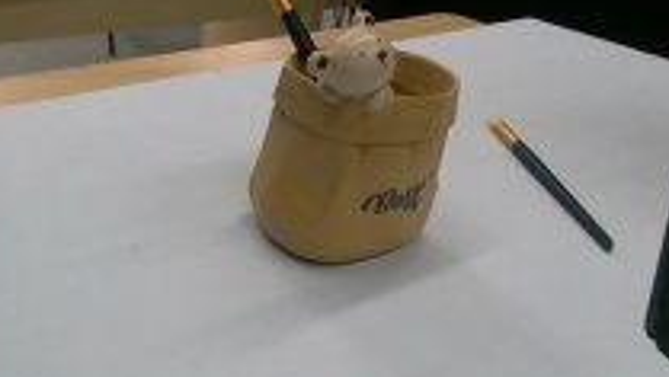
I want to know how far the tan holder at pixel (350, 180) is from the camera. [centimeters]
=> Depth: 28.5cm.
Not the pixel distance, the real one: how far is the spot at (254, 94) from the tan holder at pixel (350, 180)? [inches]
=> Roughly 8.3in in a straight line.
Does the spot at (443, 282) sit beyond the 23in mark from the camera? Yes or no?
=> No
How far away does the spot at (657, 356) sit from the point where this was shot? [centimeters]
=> It's about 28.7cm away.
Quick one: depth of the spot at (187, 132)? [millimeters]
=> Roughly 408mm from the viewpoint.
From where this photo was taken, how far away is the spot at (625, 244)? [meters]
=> 0.364m or so.
